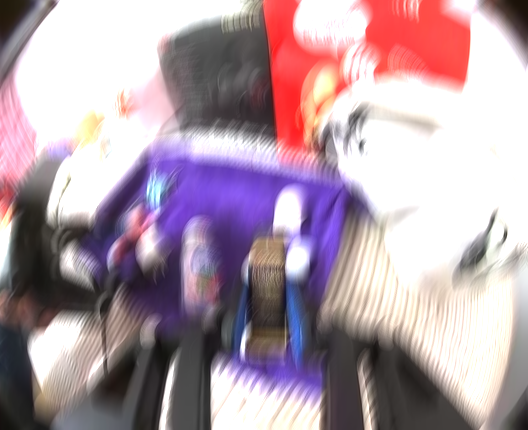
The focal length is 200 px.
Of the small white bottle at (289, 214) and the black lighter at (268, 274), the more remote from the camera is the small white bottle.
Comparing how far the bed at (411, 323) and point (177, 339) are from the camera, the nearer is point (177, 339).
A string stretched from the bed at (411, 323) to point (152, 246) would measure 282 millimeters.
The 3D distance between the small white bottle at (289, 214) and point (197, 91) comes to 266 millimeters.
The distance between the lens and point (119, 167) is 358 millimeters.
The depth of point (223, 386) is 137 millimeters.
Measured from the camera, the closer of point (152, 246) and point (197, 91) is point (152, 246).
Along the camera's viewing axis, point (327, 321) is 73 millimeters out.
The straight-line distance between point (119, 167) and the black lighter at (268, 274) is 445 millimeters.
